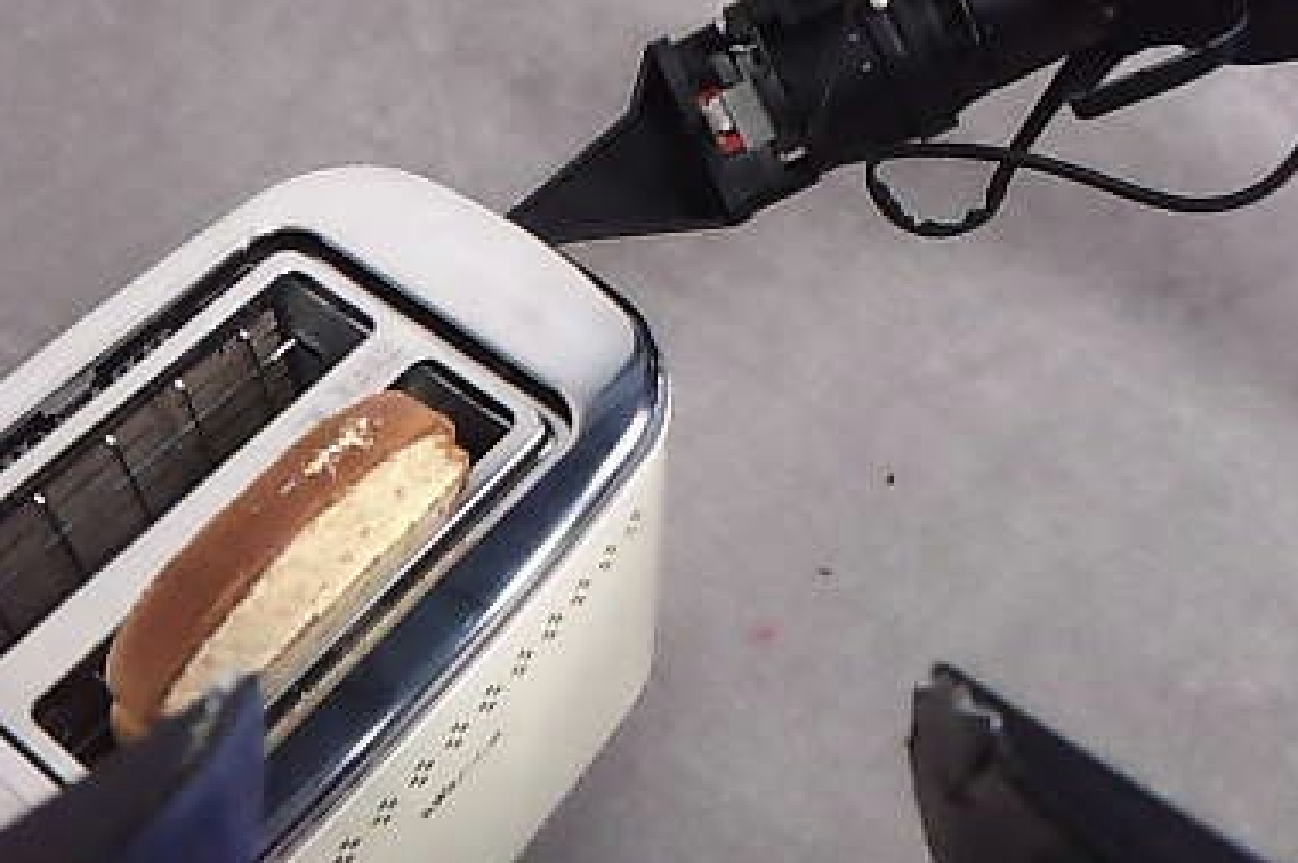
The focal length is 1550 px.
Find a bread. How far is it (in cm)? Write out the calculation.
Pixel: (285, 559)
Edges: (116, 731), (435, 411)
Span in pixels = √((435 − 116)² + (731 − 411)²) = 452 px
True span ≈ 10.4 cm
Depth = focal length × true span / span in pixels = 1550 × 10.4 / 452 = 35.7 cm
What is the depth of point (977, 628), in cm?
59.1
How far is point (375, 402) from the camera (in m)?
0.381
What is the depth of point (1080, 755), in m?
0.112
